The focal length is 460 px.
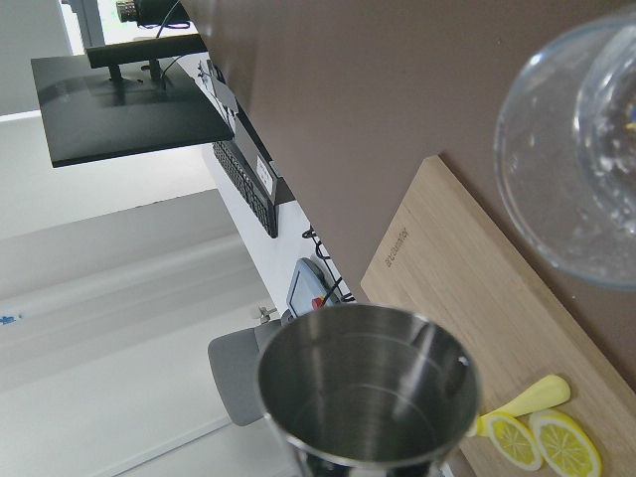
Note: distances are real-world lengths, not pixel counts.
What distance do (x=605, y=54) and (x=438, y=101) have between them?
30.5 centimetres

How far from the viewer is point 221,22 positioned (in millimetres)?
866

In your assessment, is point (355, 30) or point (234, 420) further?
point (234, 420)

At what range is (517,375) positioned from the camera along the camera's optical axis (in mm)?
405

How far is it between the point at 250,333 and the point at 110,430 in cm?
82.5

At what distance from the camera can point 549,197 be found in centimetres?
14.0

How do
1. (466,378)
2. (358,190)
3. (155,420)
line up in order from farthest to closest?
(155,420) > (358,190) > (466,378)

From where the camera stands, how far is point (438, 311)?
482mm

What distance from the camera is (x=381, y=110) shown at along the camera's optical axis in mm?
503

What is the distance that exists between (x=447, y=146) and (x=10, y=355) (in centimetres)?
259.9

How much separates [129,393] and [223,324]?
60.2cm

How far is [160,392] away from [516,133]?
256.9cm

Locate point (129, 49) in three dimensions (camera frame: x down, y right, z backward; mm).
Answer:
(-392, -385, -940)

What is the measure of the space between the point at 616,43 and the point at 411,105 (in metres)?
0.340

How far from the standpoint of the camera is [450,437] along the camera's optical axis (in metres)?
0.207

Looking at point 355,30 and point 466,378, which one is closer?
point 466,378

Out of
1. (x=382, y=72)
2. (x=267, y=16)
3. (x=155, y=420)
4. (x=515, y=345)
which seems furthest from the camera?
(x=155, y=420)

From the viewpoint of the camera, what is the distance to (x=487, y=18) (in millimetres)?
351

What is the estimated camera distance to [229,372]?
2219 millimetres

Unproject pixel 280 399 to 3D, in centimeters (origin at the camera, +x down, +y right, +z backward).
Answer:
(7.8, -1.9, -22.8)

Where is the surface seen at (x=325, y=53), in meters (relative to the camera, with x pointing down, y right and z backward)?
(-0.232, 0.009, -0.569)

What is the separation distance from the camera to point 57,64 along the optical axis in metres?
1.046

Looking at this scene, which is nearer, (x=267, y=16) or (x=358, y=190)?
(x=358, y=190)
